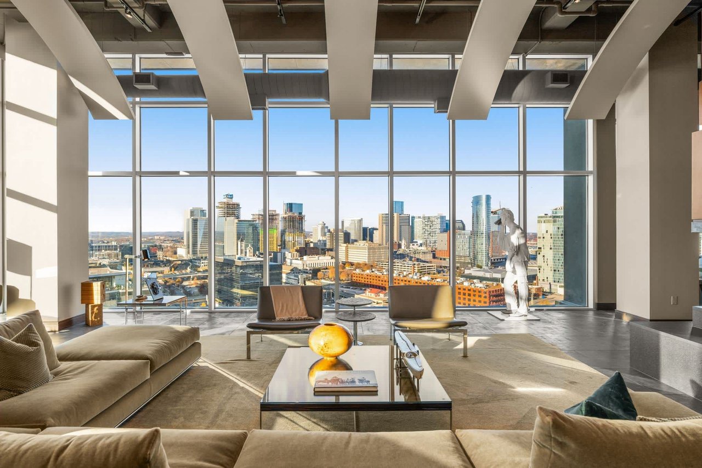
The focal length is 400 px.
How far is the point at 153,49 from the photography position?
285 inches

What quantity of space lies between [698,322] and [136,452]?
5094mm

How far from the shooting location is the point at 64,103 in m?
6.42

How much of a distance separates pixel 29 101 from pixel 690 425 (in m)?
8.32

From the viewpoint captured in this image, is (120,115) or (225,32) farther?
(120,115)

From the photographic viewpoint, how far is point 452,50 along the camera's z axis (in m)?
7.47

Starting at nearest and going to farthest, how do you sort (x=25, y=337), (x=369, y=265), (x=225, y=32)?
(x=25, y=337) < (x=225, y=32) < (x=369, y=265)

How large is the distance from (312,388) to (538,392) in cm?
219

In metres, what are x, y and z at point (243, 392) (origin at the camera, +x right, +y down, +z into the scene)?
(-0.99, 1.47, 3.67)

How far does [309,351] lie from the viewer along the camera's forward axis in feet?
12.5

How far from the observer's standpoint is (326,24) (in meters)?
5.21

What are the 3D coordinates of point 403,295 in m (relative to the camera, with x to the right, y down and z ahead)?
(0.72, 0.85, 5.42)

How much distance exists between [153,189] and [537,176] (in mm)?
7599

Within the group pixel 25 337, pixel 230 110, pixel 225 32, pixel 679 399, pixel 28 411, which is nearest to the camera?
pixel 28 411

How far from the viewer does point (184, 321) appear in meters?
6.96

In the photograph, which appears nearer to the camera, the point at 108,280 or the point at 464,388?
the point at 464,388

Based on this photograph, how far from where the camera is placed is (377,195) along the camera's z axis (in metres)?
7.88

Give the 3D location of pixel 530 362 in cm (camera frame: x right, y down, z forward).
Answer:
(203, 146, 450)

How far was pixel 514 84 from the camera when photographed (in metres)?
6.70

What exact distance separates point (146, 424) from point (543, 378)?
11.9 ft

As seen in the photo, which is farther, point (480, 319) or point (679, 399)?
point (480, 319)

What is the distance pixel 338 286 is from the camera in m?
7.89

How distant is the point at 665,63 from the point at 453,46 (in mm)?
3314
